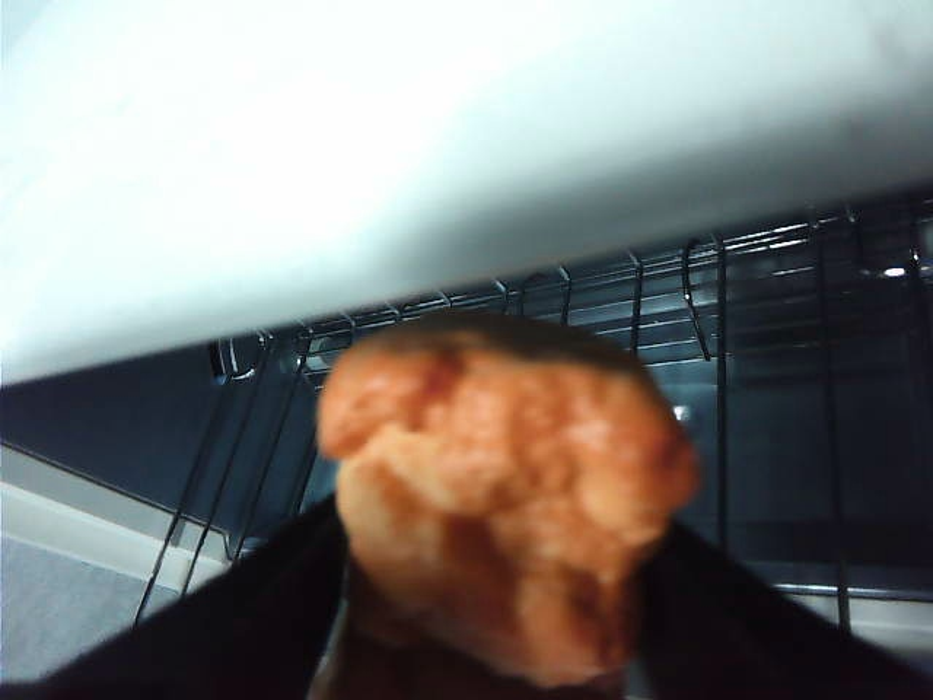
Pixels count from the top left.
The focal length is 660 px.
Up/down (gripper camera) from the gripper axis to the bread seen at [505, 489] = up
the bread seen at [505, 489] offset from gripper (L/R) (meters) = right: 0.002
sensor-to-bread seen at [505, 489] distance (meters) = 0.083
